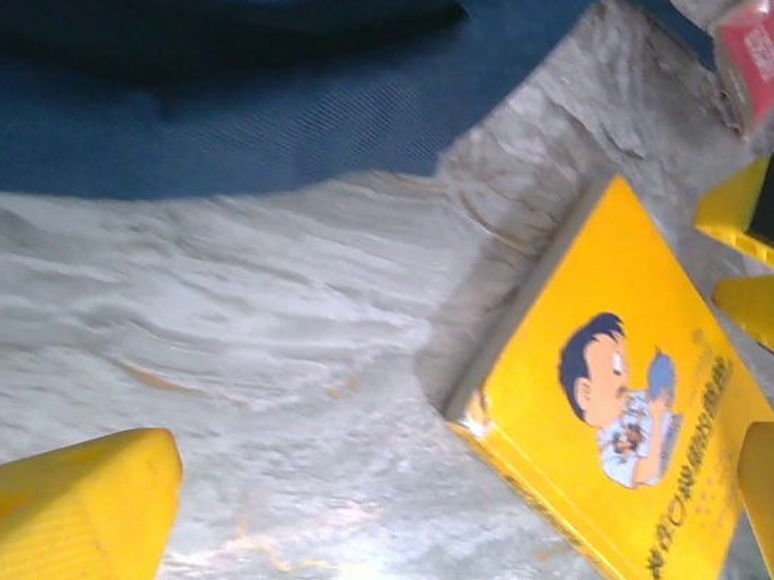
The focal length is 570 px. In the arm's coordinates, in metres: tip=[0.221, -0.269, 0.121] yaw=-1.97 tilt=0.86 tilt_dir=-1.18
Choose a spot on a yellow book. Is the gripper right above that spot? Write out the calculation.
Yellow book: pixel (608, 396)
Going straight down, the gripper lands at: (241, 390)
Error right in the image ≈ 0.162 m
Error up in the image ≈ -0.014 m
Image right, in the arm's axes = (cos(yaw), sin(yaw)) = (cos(-1.97), sin(-1.97)) = (-0.389, -0.921)
Image up, in the arm's axes = (-sin(yaw), cos(yaw)) = (0.921, -0.389)
Move = error right × image right + error up × image up = 0.162 × (-0.389, -0.921) + (-0.014) × (0.921, -0.389) = (-0.076, -0.144) m
Target = tip + move = (0.221, -0.269) + (-0.076, -0.144) = (0.145, -0.413) m
Distance to move = √((-0.076)² + (-0.144)²) = 0.163 m
Lined up (within 0.02 m)? 0.163 ≥ 0.02, so no
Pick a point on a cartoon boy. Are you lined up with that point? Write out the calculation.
Cartoon boy: pixel (636, 425)
Going straight down, the gripper lands at: (241, 390)
Error right in the image ≈ 0.184 m
Error up in the image ≈ -0.030 m
Image right, in the arm's axes = (cos(yaw), sin(yaw)) = (cos(-1.97), sin(-1.97)) = (-0.389, -0.921)
Image up, in the arm's axes = (-sin(yaw), cos(yaw)) = (0.921, -0.389)
Move = error right × image right + error up × image up = 0.184 × (-0.389, -0.921) + (-0.030) × (0.921, -0.389) = (-0.099, -0.158) m
Target = tip + move = (0.221, -0.269) + (-0.099, -0.158) = (0.122, -0.427) m
Distance to move = √((-0.099)² + (-0.158)²) = 0.186 m
Lined up (within 0.02 m)? 0.186 ≥ 0.02, so no
